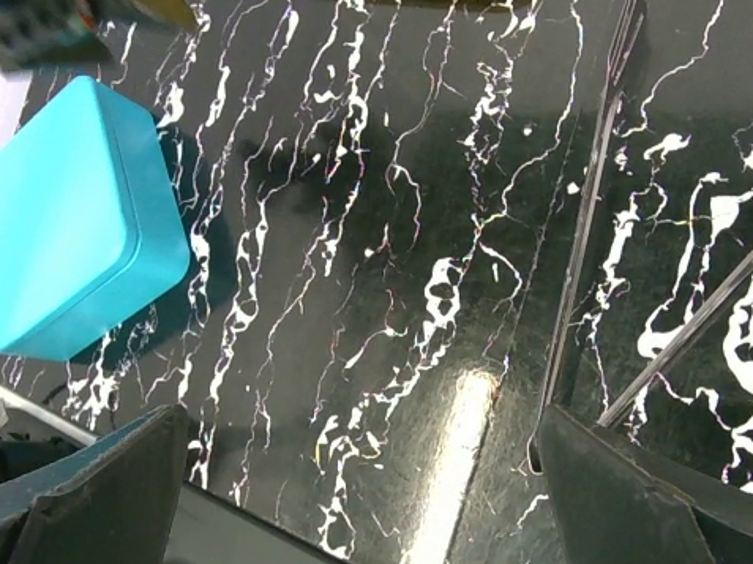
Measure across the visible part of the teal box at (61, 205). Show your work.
True size ≈ 19.6 cm
Edges: (35, 115), (99, 336)
Size in pixels = √((99 - 35)² + (336 - 115)²) = 230 px
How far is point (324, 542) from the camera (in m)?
0.40
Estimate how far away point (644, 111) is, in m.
0.34
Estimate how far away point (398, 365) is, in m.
0.40
